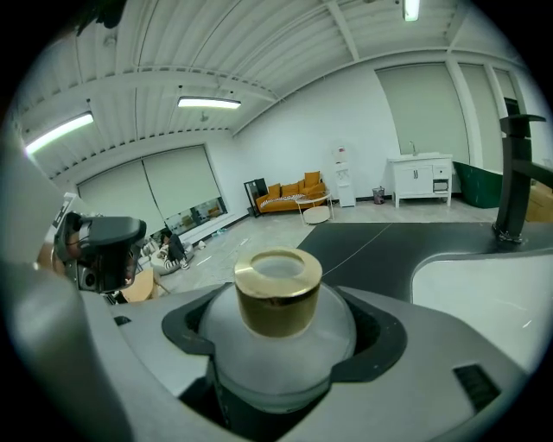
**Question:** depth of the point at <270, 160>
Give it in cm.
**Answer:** Roughly 345.4 cm

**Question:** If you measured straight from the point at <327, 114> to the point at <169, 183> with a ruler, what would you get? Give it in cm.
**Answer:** Roughly 398.7 cm

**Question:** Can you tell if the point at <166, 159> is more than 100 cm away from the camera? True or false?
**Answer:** True

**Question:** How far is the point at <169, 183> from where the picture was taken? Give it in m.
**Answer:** Roughly 2.678 m

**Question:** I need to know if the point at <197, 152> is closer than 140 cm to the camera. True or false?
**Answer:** False

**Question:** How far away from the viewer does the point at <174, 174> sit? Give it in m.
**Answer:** Roughly 2.747 m

